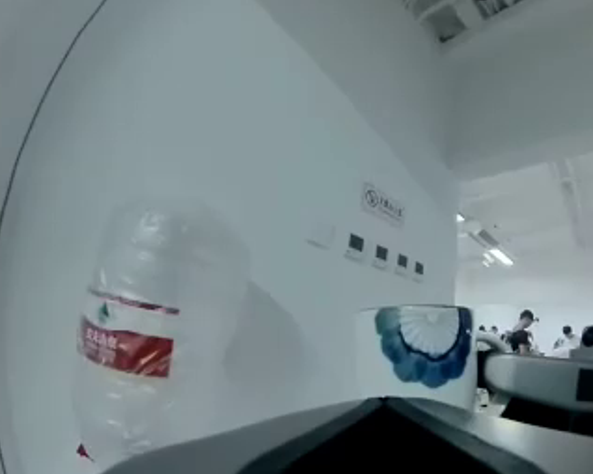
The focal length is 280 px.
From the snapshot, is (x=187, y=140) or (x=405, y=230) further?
(x=405, y=230)

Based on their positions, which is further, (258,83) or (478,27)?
(478,27)

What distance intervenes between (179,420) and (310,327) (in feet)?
1.567

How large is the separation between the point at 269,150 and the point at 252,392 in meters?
0.662

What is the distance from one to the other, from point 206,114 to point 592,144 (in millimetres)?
1644

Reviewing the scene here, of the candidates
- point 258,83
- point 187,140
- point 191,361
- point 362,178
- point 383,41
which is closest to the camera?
point 191,361

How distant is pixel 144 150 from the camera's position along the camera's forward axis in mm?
654

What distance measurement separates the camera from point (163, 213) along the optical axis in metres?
0.447

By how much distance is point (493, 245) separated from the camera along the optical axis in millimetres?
3607

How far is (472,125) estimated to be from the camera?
4.628 ft

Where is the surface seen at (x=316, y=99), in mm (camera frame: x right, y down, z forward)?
(49, -483, 968)

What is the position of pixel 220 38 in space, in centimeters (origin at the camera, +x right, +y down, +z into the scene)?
(-25.8, -59.0, 79.8)

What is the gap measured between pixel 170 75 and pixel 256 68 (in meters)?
0.269

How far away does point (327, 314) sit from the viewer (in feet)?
2.792

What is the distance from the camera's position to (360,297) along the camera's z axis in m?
0.936

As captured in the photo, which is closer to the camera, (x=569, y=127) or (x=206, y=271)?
(x=206, y=271)

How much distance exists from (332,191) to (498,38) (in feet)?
5.728

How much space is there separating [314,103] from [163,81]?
0.486m

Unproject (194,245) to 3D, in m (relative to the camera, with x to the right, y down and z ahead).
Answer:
(-0.161, 0.012, 0.460)

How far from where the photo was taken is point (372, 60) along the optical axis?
1206 millimetres

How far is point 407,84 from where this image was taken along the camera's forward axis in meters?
1.352

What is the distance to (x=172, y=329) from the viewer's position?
1.342 ft

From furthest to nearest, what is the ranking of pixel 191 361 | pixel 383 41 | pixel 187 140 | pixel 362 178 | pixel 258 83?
pixel 383 41, pixel 362 178, pixel 258 83, pixel 187 140, pixel 191 361
